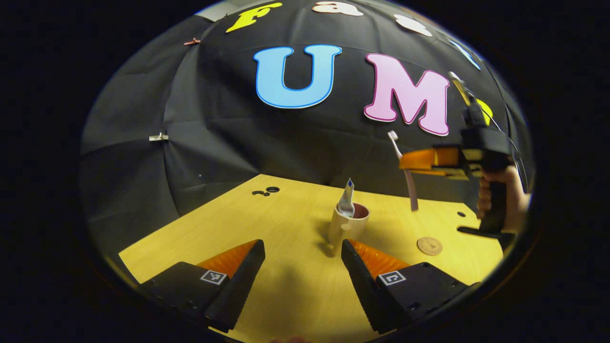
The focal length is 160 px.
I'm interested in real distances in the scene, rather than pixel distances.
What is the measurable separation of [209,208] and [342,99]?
1.916 feet

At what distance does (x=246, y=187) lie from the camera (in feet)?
1.838

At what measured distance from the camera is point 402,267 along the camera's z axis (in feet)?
0.250

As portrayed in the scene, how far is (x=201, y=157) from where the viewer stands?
0.592m

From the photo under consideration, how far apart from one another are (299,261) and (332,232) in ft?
0.335

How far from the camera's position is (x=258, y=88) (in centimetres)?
47.2

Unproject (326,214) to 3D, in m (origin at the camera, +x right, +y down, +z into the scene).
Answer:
(0.066, 0.132, 0.436)

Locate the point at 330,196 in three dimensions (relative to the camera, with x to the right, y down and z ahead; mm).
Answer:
(97, 91, 545)

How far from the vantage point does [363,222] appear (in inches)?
10.58

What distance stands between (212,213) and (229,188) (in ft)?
1.118

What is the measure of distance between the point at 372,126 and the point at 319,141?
0.204 meters

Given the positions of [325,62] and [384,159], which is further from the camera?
[384,159]

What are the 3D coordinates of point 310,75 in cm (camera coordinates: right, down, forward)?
(2.1, -38.7, 41.9)

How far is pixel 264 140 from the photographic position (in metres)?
0.605

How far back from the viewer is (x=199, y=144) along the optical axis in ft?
1.882

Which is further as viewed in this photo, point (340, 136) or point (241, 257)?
point (340, 136)

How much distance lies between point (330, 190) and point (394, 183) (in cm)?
27.3

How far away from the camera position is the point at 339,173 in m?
0.602

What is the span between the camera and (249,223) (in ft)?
1.183

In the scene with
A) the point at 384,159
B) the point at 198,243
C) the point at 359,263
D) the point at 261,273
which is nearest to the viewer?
the point at 359,263

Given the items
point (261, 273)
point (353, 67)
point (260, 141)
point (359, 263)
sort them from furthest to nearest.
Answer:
point (260, 141), point (353, 67), point (261, 273), point (359, 263)

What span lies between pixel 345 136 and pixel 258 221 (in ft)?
1.377
